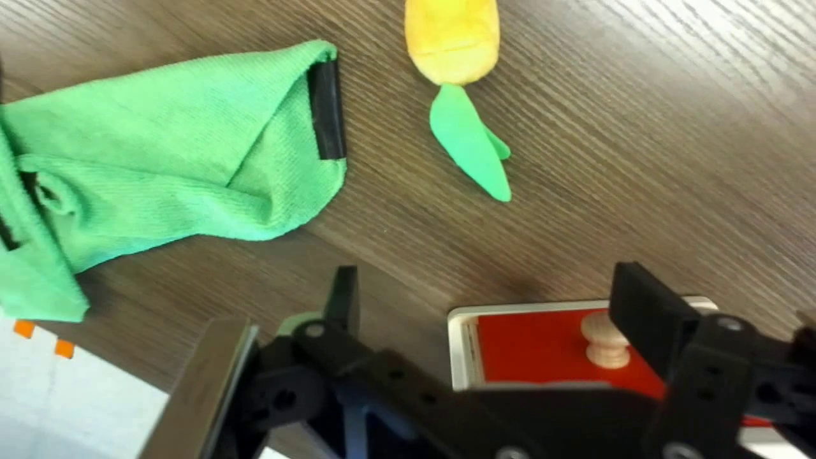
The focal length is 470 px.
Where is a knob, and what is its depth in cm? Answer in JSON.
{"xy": [602, 338], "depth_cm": 22.0}
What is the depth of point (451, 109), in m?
0.213
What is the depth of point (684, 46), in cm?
22.1
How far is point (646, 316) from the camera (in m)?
0.139
